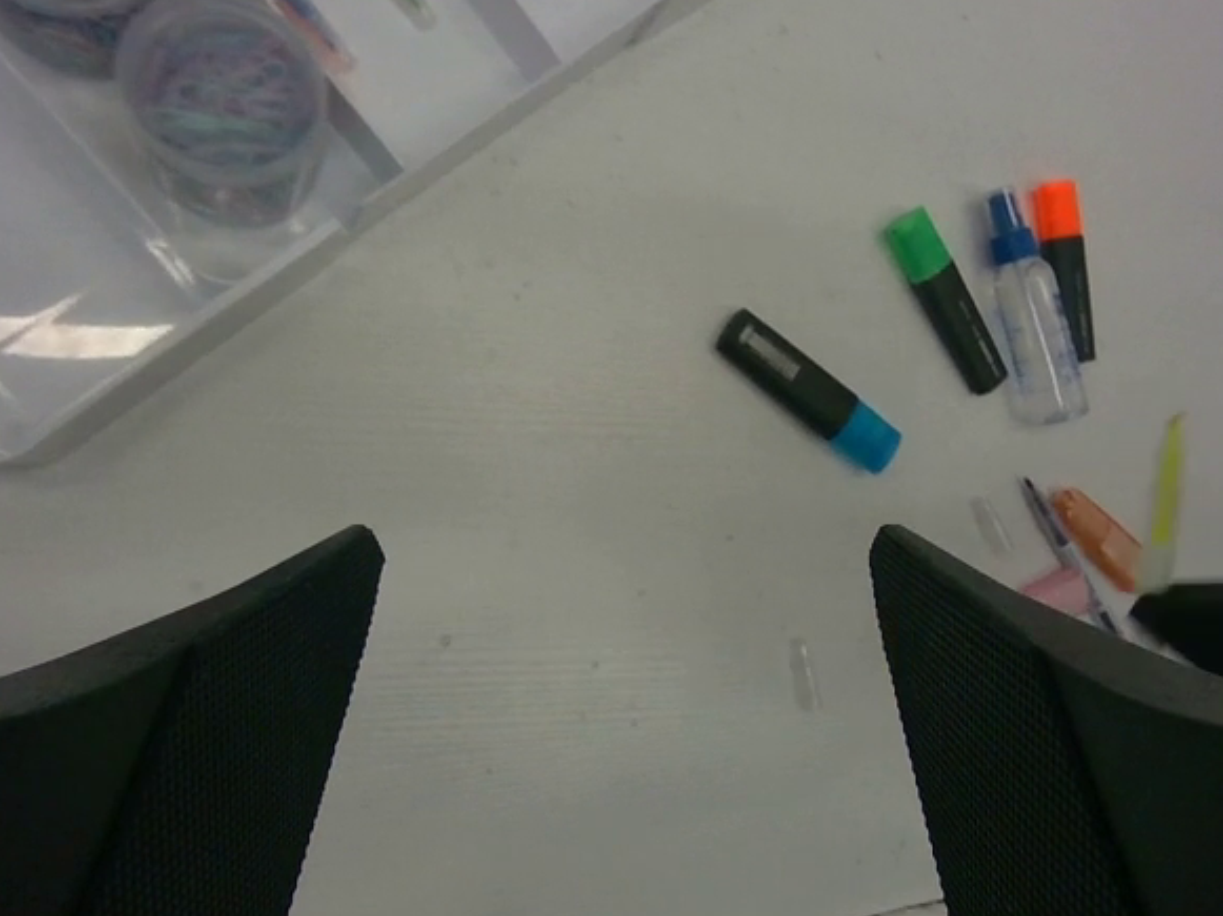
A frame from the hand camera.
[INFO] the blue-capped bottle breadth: 0.03 m
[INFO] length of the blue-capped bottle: 0.13 m
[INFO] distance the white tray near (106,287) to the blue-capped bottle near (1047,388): 0.43 m
